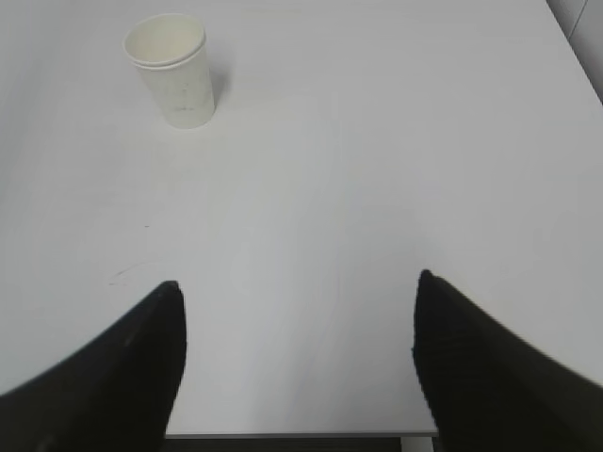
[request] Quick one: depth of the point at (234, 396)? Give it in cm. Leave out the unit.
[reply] 31.6
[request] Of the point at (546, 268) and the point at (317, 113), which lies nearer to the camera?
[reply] point at (546, 268)
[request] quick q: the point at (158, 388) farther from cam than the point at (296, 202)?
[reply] nope
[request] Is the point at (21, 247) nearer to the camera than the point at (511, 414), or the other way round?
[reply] point at (511, 414)
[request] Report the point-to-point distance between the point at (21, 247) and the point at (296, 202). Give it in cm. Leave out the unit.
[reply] 23.6
